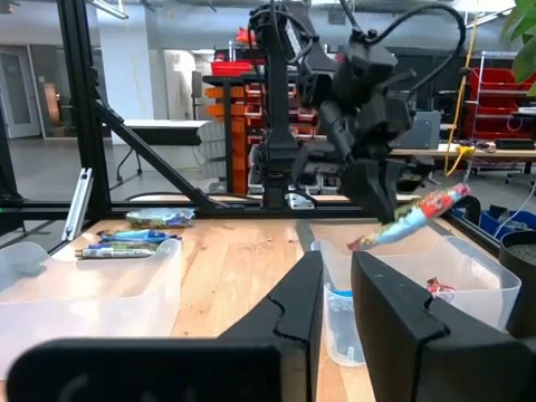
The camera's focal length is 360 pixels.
Would the bar near (x=418, y=216) remain out ahead of the end effector after it moves 0.5 m forward?
Answer: No
So is the bar near (x=418, y=216) left of the fingers, or right of them?
Answer: Right
